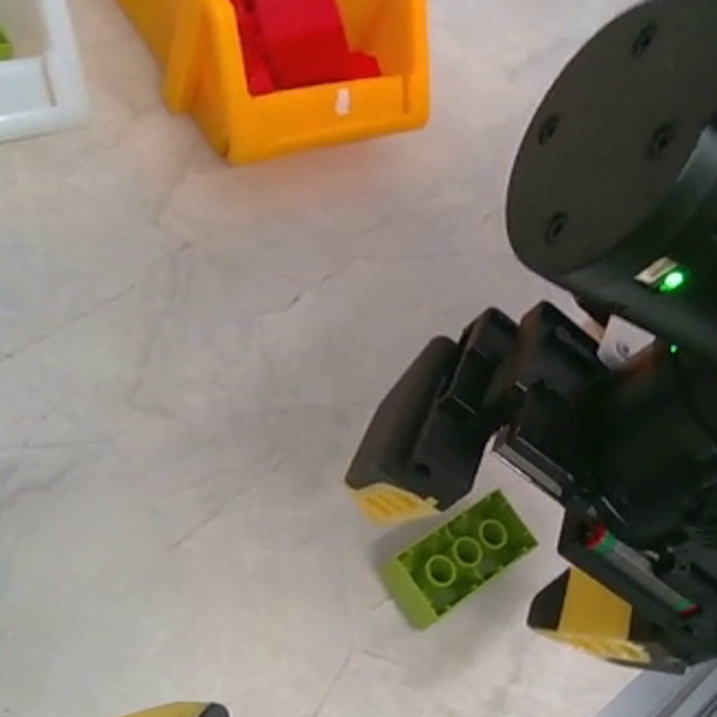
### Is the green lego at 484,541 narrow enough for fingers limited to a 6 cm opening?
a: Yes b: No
a

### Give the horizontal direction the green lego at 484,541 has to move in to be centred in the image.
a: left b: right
a

